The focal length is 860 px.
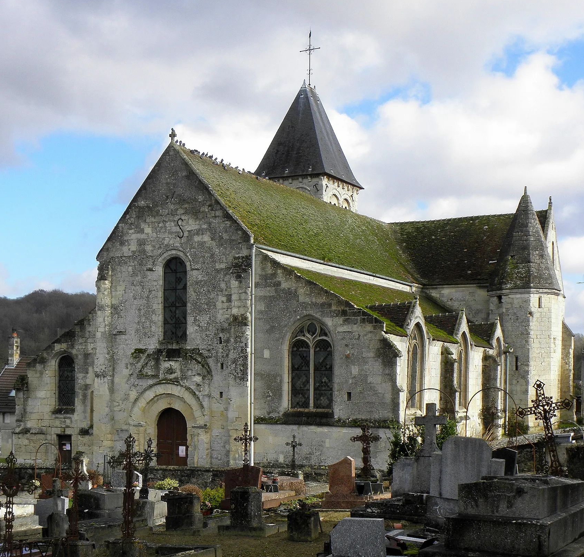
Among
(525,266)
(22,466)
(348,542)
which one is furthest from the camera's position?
(525,266)

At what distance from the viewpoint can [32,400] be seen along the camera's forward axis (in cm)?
2810

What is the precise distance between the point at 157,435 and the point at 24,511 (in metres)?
9.80

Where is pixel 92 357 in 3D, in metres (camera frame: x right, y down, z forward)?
(-6.35, 2.53, 27.47)

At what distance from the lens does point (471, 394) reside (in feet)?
97.0

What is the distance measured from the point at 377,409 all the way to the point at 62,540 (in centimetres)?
1250

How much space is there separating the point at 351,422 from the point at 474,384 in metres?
8.31

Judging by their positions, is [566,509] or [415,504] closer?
[566,509]

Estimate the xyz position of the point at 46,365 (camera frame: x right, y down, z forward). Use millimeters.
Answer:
(-8004, 2839, 28096)

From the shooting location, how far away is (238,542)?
13795 millimetres

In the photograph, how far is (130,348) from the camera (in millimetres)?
26598

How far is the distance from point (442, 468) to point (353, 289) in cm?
1443

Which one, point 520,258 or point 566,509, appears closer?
point 566,509

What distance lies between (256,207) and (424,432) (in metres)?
10.4

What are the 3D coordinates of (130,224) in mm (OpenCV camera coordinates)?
(-5075, -1686, 27166)

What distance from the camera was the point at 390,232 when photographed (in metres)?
38.4

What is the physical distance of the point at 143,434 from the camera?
85.5ft

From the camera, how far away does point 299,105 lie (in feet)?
141

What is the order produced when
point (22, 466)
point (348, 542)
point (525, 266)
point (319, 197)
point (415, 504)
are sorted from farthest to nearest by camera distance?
point (319, 197) → point (525, 266) → point (22, 466) → point (415, 504) → point (348, 542)

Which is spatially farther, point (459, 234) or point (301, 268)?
point (459, 234)

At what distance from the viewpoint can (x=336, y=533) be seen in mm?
10277

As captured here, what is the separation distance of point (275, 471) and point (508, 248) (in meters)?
14.3

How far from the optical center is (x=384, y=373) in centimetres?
2290
